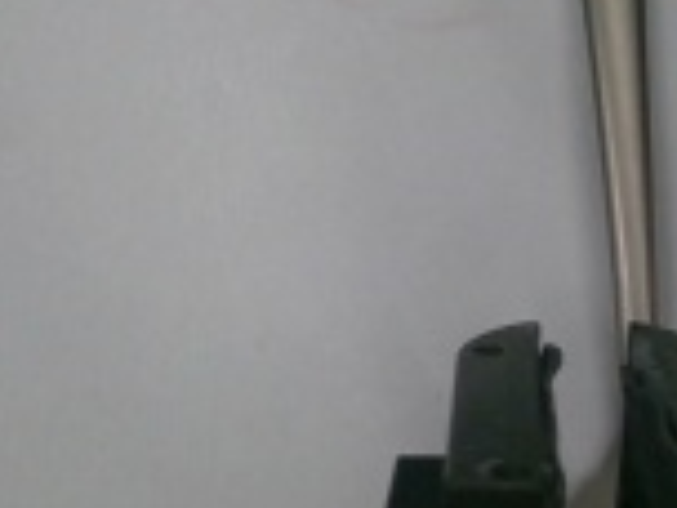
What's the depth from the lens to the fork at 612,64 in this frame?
13.5 cm
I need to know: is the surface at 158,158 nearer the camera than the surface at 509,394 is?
No
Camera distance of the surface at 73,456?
13.3 cm
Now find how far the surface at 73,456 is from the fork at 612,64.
9.1 cm
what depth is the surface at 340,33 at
14.3 cm
